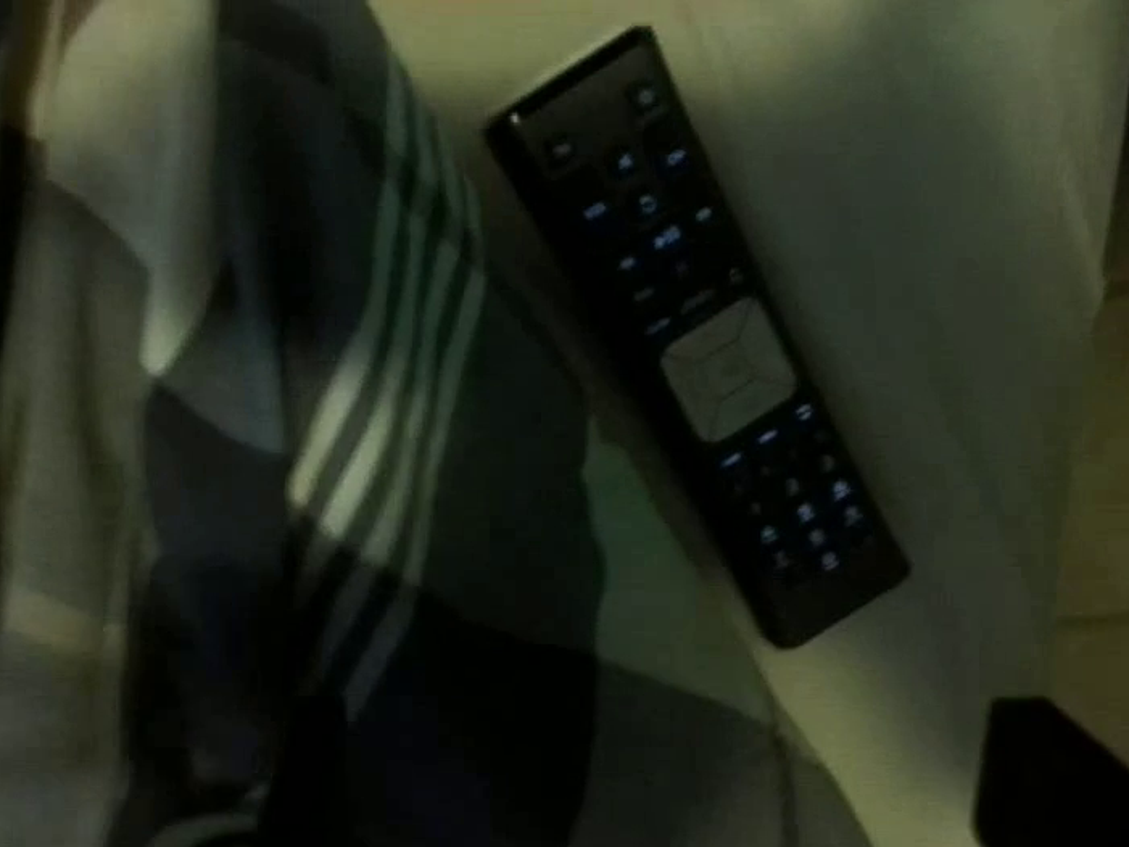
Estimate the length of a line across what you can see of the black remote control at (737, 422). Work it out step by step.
Actual size ≈ 18.5 cm
Edge pixels: (562, 72), (837, 621)
Apparent size = √((837 − 562)² + (621 − 72)²) = 614 px
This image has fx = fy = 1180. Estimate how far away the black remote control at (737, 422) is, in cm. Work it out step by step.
Distance = focal length × actual size ÷ apparent size = 1180 × 18.5 ÷ 614 = 35.6 cm
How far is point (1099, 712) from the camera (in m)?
1.175
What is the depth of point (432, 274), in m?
0.249
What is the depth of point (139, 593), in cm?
24.9
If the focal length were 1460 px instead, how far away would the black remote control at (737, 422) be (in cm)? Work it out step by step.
Distance = focal length × actual size ÷ apparent size = 1460 × 18.5 ÷ 614 = 44.0 cm
